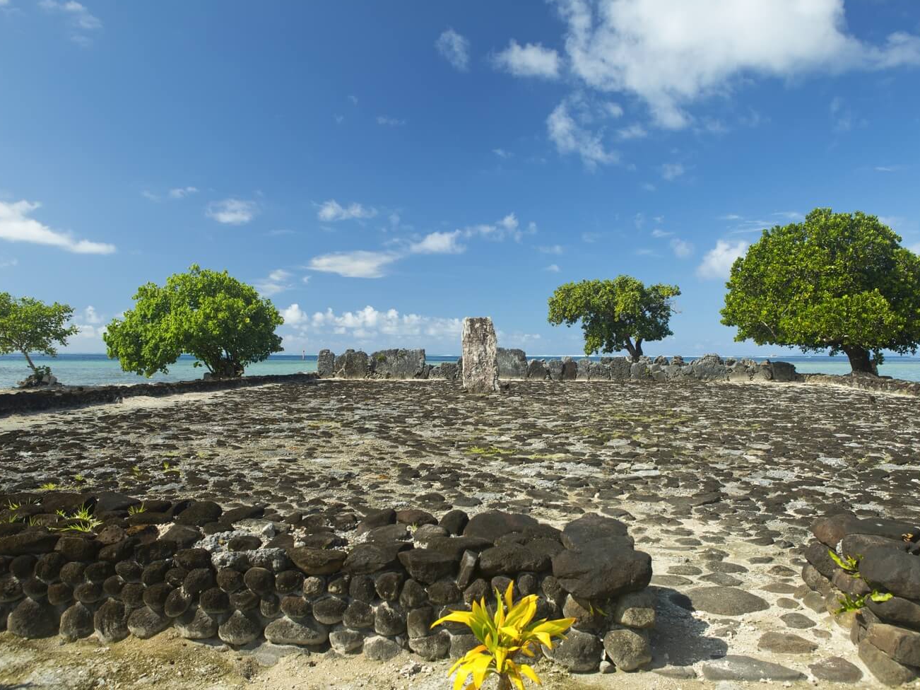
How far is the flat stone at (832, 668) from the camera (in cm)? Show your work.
Edge pixels: (809, 668), (861, 671)
Real size ≈ 28.2 cm
Apparent size = sqrt((861 - 809)^2 + (671 - 668)^2) = 52 px
Focal length ≈ 600 px
Depth = focal length * real size / apparent size = 600 * 28.2 / 52 = 325.4 cm
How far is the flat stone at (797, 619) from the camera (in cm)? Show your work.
Edge pixels: (782, 621), (814, 621)
Real size ≈ 20.1 cm
Apparent size = 814 - 782 = 32 px
Depth = focal length * real size / apparent size = 600 * 20.1 / 32 = 376.9 cm
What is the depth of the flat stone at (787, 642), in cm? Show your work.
Edge pixels: (758, 640), (818, 647)
Real size ≈ 35.2 cm
Apparent size = sqrt((818 - 758)^2 + (647 - 640)^2) = 60 px
Depth = focal length * real size / apparent size = 600 * 35.2 / 60 = 352.0 cm
